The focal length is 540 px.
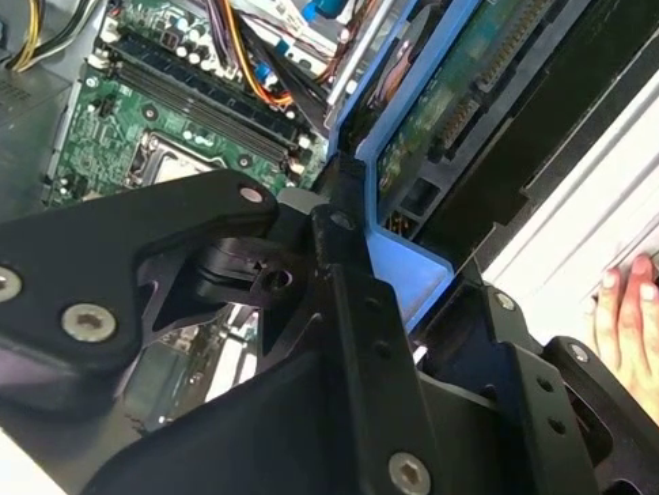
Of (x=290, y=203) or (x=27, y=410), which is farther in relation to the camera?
(x=290, y=203)

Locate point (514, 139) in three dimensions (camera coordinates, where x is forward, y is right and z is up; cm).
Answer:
(12.2, 4.3, 2.5)

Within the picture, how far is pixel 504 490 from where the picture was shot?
0.079 meters

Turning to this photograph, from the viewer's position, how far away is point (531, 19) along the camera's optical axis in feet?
0.366

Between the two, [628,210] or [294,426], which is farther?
[628,210]

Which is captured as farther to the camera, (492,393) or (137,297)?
(492,393)

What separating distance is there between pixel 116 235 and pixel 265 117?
0.312 metres

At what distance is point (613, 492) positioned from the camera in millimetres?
100

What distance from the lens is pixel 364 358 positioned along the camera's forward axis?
0.260 ft

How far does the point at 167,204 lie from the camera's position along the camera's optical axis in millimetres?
97

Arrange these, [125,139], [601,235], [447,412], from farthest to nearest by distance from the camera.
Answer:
[601,235], [125,139], [447,412]

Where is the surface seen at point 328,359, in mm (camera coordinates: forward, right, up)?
(84, 0, -17)

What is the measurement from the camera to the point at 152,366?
0.435m

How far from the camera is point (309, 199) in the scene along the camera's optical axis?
0.429 ft

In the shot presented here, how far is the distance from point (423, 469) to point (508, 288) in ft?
1.430

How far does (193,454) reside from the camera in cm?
6.5

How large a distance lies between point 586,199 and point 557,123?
34.5 centimetres

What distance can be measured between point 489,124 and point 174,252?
76 millimetres

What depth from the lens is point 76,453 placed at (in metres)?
0.066

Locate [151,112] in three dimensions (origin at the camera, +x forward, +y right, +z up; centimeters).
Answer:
(39.4, -12.9, 9.8)

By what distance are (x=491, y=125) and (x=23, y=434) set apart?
0.348ft

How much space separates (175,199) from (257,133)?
11.76 inches

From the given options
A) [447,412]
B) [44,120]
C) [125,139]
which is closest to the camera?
[447,412]
